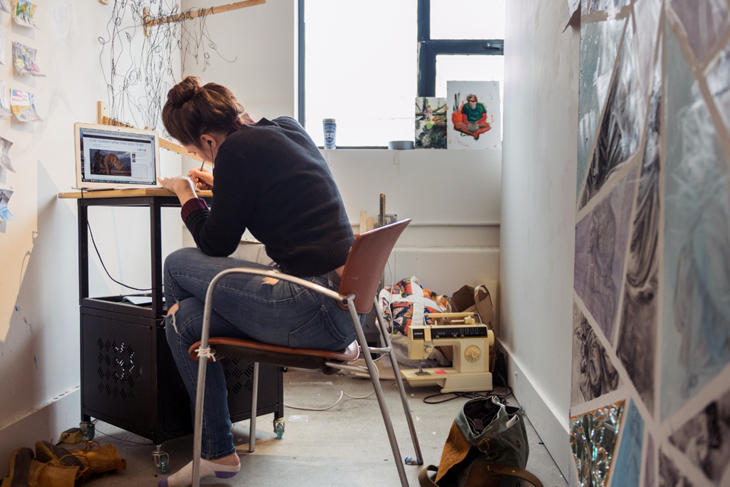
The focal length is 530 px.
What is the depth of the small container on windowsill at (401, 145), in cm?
297.5
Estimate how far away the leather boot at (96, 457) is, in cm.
149.9
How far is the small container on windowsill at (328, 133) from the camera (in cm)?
300.0
